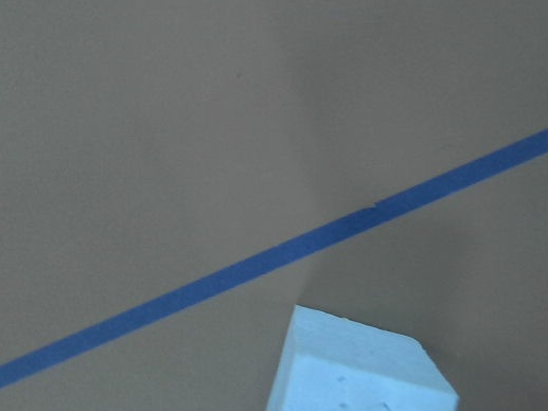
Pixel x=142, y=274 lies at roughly 226 millimeters from the camera.
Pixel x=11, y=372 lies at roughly 231 millimeters from the camera.
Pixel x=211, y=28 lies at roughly 216 millimeters from the camera.
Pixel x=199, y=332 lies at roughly 227 millimeters from the camera.
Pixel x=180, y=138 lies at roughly 221 millimeters from the camera.
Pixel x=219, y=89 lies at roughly 218 millimeters from the camera.
